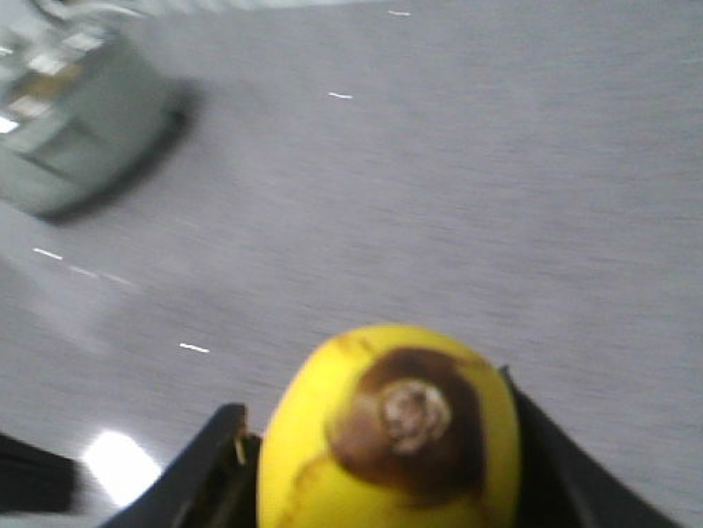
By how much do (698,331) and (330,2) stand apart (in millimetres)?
706

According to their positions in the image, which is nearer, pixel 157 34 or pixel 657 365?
pixel 657 365

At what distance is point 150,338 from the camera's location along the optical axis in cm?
59.7

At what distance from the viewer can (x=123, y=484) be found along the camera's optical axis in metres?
0.49

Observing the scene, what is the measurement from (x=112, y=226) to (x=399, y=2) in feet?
1.39

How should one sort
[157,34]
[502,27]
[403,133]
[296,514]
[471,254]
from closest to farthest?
[296,514] < [471,254] < [403,133] < [502,27] < [157,34]

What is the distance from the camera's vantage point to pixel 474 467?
0.09 m

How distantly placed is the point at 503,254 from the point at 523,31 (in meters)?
0.28

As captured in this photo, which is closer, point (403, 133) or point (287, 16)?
point (403, 133)

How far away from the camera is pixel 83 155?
2.620 feet

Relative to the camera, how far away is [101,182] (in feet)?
2.71

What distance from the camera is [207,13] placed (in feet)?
3.83

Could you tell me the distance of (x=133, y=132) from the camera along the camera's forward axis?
32.57 inches

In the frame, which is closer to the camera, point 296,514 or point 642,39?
point 296,514

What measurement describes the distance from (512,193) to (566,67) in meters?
0.15

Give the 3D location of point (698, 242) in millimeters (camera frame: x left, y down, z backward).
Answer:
(-203, -13, -403)

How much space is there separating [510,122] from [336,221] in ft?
0.55

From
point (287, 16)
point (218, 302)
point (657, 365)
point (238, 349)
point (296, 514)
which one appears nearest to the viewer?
point (296, 514)

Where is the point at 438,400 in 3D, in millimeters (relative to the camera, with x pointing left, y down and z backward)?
(-11, 17, -84)

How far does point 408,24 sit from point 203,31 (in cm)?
46.3

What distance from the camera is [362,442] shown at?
0.266ft

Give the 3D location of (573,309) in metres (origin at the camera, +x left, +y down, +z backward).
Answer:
(-0.133, 0.027, -0.412)

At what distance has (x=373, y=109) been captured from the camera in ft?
2.24
